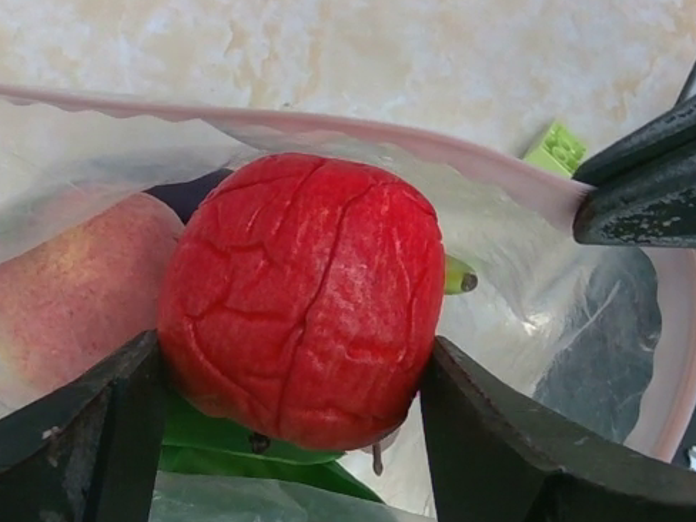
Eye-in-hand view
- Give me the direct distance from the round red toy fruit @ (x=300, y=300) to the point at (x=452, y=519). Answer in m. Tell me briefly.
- Approximately 0.051 metres.
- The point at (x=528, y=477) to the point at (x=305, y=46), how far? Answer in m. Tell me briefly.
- roughly 0.403 metres
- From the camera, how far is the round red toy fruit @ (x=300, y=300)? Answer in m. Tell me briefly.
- Around 0.117 metres.
